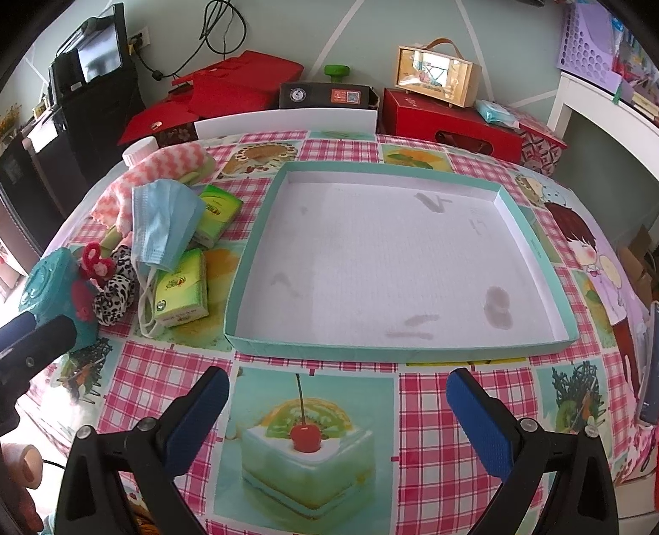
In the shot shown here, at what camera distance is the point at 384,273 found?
0.225 meters

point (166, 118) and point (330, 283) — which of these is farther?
point (166, 118)

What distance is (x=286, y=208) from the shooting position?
286 millimetres

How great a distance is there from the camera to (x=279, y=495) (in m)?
0.113

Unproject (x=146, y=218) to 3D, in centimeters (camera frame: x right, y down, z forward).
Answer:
(-15.8, -4.7, 18.4)

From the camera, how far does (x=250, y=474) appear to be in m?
0.122

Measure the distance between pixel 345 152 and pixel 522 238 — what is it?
282mm

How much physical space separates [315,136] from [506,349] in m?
0.422

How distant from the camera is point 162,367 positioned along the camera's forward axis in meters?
0.172

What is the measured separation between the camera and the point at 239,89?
1.422ft

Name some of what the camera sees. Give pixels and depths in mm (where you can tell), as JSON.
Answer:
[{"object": "blue face mask", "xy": [161, 222], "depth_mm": 187}, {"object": "leopard scrunchie", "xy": [114, 290], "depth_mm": 181}, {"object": "phone", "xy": [652, 366]}, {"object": "empty teal tray", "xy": [399, 347]}, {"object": "pink-and-white striped sock", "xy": [161, 167], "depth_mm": 236}, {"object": "small yellow case", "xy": [437, 73]}]

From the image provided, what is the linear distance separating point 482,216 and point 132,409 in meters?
0.418

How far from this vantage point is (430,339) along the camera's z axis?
184 millimetres

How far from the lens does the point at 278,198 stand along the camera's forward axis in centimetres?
28.6

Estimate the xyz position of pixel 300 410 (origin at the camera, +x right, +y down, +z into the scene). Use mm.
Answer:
(-20, 94, 155)

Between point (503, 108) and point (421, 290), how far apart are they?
0.637m

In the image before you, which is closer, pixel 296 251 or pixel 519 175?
pixel 296 251

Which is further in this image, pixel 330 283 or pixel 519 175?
pixel 519 175
